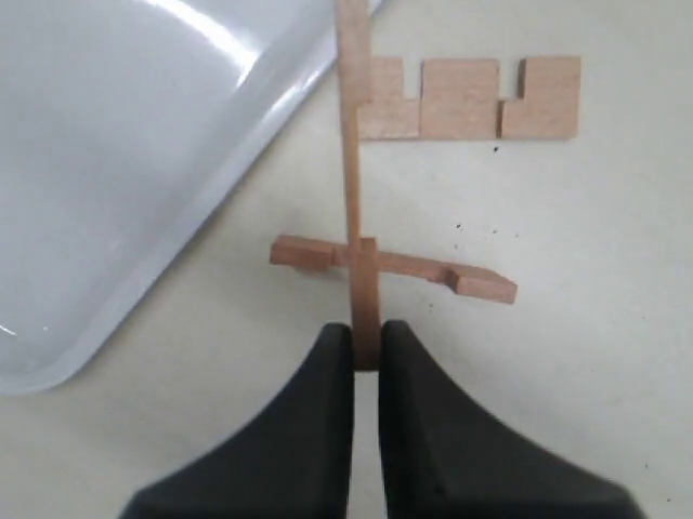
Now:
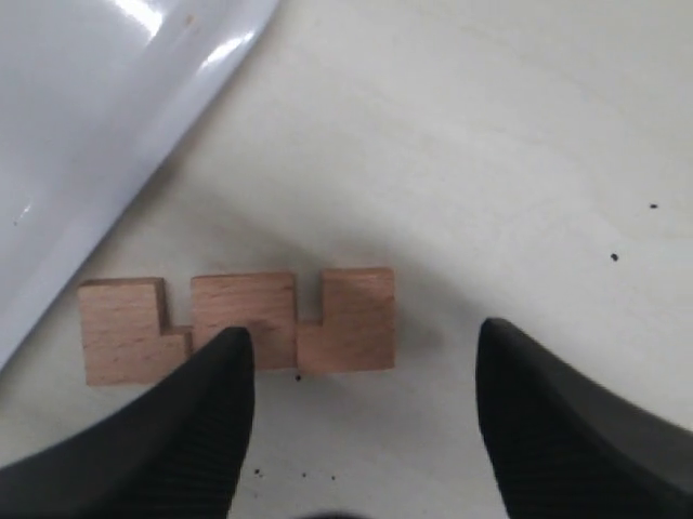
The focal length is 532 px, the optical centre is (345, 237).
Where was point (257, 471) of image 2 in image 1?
[458, 226]
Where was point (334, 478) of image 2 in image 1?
[517, 236]
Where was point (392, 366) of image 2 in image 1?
[576, 133]
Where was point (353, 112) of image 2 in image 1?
out of view
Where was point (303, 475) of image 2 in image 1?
[494, 231]
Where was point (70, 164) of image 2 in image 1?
out of view
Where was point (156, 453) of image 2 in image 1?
on the gripper
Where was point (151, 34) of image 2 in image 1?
out of view
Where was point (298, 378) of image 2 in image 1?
[495, 149]
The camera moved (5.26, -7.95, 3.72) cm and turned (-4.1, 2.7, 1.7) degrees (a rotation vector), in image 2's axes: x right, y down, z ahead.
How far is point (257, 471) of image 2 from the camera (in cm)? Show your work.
In image 1: (458, 226)
Lens distortion: small
With the camera's turn undone = (458, 226) rotated by (4.1, -2.7, -1.7) degrees = (432, 185)
Shift in y = 185 - 471 = -286 px
Pixels from centre = 185 - 237 = -52 px
Depth = (focal length * move down - pixels from centre * move ahead) / shift = (532 * (-7.95) - (-52) * 3.72) / (-286) = (-4229.4 - (-193.44)) / (-286) = -4035.96 / (-286) = 14.1 cm
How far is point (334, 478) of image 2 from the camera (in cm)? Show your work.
In image 1: (517, 236)
Lens distortion: small
With the camera's turn undone = (517, 236) rotated by (4.1, -2.7, -1.7) degrees = (490, 193)
Shift in y = 193 - 478 = -285 px
Pixels from centre = 193 - 237 = -44 px
Depth = (focal length * move down - pixels from centre * move ahead) / shift = (532 * (-7.95) - (-44) * 3.72) / (-285) = (-4229.4 - (-163.68)) / (-285) = -4065.72 / (-285) = 14.3 cm
